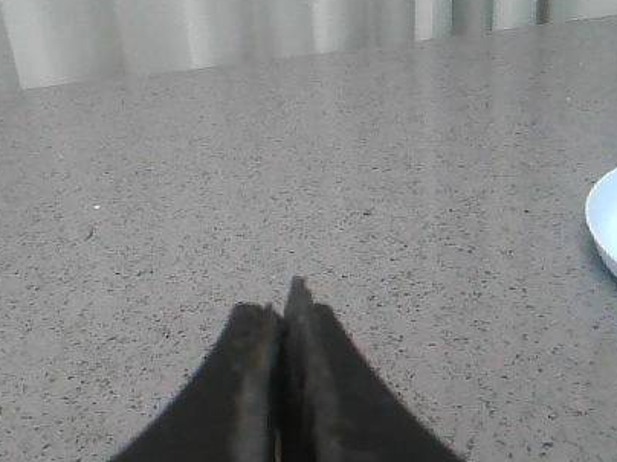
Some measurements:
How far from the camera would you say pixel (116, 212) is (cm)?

About 51.1 cm

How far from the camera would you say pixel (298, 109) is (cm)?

About 64.7 cm

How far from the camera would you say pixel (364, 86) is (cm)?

About 68.1 cm

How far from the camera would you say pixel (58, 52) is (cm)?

About 73.7 cm

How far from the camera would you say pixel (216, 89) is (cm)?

About 70.5 cm

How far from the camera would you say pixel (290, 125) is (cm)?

About 61.5 cm

